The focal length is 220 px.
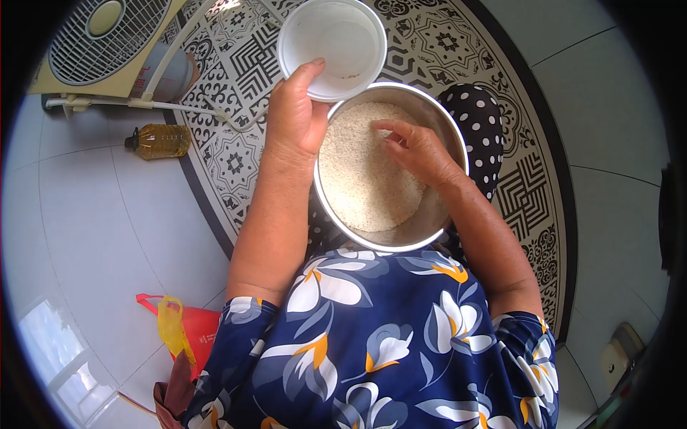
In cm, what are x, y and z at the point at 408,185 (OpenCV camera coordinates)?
(13.2, -6.5, 40.0)

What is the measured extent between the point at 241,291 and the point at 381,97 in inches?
13.70

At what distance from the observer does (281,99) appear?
186 mm

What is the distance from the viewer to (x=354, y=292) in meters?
0.226

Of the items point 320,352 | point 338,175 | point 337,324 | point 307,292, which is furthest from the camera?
point 338,175

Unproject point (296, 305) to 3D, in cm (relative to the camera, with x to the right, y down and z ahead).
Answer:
(-4.4, 9.0, 21.5)

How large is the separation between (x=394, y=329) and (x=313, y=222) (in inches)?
9.93

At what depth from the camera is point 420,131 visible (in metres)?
0.265

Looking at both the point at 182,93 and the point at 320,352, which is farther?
the point at 182,93

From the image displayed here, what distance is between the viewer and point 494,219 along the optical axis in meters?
0.236

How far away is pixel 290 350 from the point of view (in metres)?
0.179

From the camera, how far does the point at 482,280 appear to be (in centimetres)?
24.3

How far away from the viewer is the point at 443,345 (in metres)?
0.171

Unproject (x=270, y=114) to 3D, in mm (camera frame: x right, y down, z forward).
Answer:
(-70, -108, 200)

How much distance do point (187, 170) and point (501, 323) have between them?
3.996 feet

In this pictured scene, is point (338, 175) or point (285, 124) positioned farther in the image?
point (338, 175)

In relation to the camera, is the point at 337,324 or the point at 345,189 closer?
the point at 337,324

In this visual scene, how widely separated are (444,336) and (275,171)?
0.788ft

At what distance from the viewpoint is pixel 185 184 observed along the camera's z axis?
2.906 feet

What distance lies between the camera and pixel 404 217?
0.394 m

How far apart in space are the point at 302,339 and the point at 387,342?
83 millimetres

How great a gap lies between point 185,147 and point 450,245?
1.132 meters

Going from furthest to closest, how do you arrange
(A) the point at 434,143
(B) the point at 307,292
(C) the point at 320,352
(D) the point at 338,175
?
1. (D) the point at 338,175
2. (A) the point at 434,143
3. (B) the point at 307,292
4. (C) the point at 320,352
